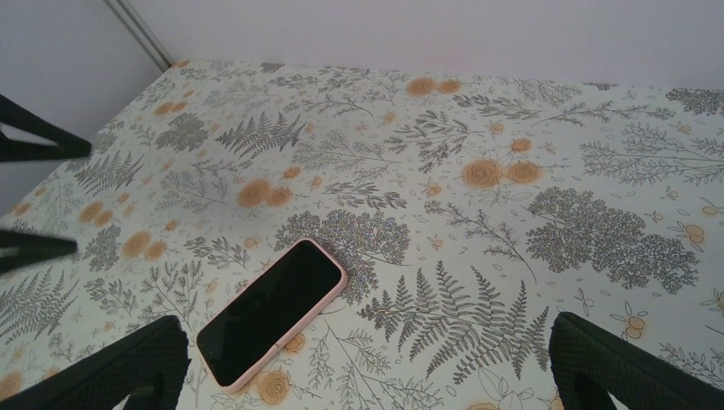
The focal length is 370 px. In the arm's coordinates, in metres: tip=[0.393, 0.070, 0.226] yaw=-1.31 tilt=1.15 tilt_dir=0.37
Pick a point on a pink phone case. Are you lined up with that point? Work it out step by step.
Pink phone case: at (315, 311)
Where the gripper would land if it went straight down: below the image
Error right in the image ≈ -0.107 m
Error up in the image ≈ 0.109 m
Image right, in the arm's axes = (cos(yaw), sin(yaw)) = (cos(-1.31), sin(-1.31)) = (0.258, -0.966)
Image up, in the arm's axes = (-sin(yaw), cos(yaw)) = (0.966, 0.258)
Move = error right × image right + error up × image up = -0.107 × (0.258, -0.966) + 0.109 × (0.966, 0.258) = (0.078, 0.131) m
New position = tip + move = (0.393, 0.070) + (0.078, 0.131) = (0.471, 0.201) m
Length of the move = √(0.078² + 0.131²) = 0.152 m
Lined up (within 0.02 m)? 0.152 ≥ 0.02, so no
